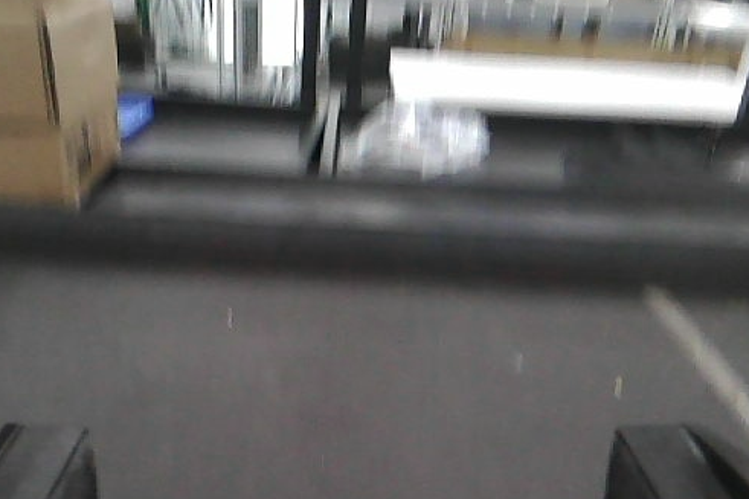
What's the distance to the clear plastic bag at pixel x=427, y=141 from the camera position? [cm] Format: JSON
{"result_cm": 155.6}
